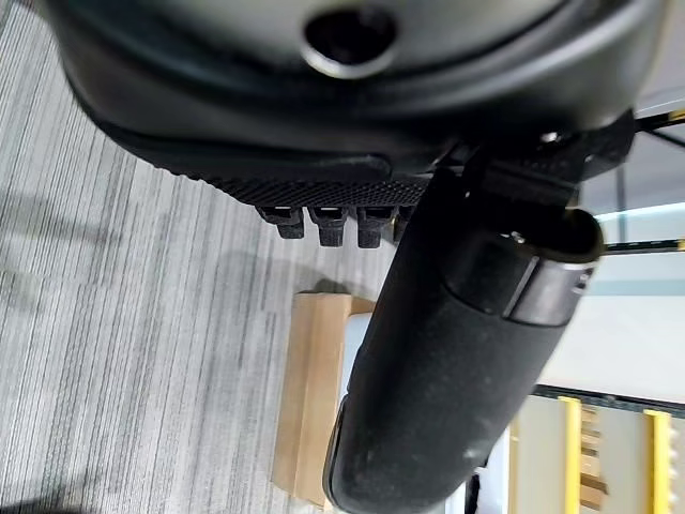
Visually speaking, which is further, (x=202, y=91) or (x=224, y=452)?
(x=224, y=452)

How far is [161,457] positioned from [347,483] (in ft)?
2.392

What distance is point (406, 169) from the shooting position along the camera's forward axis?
0.061m

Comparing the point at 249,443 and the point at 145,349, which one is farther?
the point at 249,443

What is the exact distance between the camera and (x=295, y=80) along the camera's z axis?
0.046m

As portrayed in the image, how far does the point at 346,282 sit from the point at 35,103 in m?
0.838

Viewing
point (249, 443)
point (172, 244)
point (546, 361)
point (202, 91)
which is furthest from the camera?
point (249, 443)

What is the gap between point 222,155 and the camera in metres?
0.059

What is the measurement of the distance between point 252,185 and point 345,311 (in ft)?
2.429

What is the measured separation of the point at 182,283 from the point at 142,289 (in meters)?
0.072

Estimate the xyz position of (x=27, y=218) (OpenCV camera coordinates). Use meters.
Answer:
(-0.494, -0.080, 0.475)

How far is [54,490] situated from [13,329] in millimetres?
262

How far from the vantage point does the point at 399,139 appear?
0.053 m

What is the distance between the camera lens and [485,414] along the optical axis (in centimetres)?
6.8

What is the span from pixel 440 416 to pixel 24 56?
0.745 m

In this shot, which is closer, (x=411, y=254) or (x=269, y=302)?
(x=411, y=254)

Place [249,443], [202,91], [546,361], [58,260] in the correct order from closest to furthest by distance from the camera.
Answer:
[202,91], [546,361], [58,260], [249,443]

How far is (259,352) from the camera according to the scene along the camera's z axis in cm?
81.3

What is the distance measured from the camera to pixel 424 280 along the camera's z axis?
0.202 feet

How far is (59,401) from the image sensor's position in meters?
0.505

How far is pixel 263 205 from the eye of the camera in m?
0.098

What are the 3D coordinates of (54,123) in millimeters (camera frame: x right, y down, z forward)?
(-476, -232, 498)

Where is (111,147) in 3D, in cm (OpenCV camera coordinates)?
(-43.1, -21.7, 56.2)
